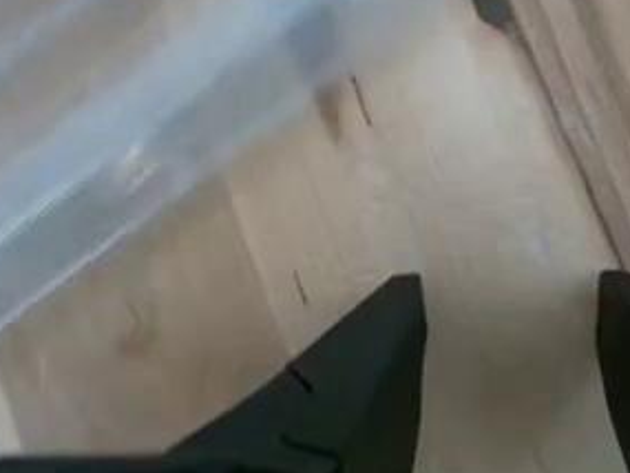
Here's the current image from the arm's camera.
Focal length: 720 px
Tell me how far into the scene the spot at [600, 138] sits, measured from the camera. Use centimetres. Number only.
10.8
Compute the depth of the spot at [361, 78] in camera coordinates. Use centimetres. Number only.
11.6
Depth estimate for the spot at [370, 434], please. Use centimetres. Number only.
6.6
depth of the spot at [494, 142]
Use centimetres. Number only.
11.1
